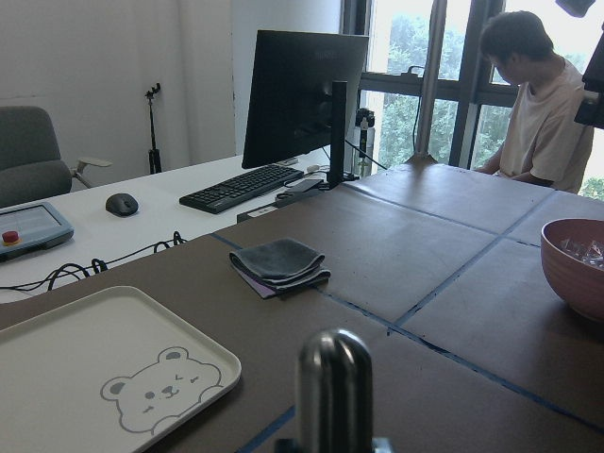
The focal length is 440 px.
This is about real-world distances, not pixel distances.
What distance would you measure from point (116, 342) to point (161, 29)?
2337mm

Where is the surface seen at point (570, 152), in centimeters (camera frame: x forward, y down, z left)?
(163.0, -28.6, -99.8)

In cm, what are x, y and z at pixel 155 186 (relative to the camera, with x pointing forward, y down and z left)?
(137.6, -13.4, 46.1)

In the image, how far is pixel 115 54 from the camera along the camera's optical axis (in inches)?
98.23

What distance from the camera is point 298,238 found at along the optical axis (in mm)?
817

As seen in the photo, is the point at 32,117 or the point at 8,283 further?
the point at 32,117

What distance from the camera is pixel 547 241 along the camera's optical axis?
0.598m

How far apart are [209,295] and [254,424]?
243mm

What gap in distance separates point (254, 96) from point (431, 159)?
2.004ft

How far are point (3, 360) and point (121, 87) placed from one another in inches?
94.72

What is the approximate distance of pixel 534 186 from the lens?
1.156 meters

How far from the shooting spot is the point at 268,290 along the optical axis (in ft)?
2.094

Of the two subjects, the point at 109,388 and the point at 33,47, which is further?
the point at 33,47

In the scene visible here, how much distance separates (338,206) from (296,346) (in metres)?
0.494

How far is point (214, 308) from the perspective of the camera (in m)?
0.602

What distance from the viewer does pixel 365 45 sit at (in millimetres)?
1338

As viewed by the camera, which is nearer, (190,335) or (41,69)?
(190,335)

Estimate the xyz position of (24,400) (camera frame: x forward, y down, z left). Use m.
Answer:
(0.440, 0.173, 0.281)

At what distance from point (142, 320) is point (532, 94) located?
1.730 metres

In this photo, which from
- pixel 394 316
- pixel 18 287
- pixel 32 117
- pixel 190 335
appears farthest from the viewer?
pixel 32 117

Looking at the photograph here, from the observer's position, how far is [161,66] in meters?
2.504

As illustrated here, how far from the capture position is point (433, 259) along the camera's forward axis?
75.7 cm

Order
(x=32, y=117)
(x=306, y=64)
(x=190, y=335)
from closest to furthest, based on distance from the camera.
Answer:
(x=190, y=335), (x=306, y=64), (x=32, y=117)
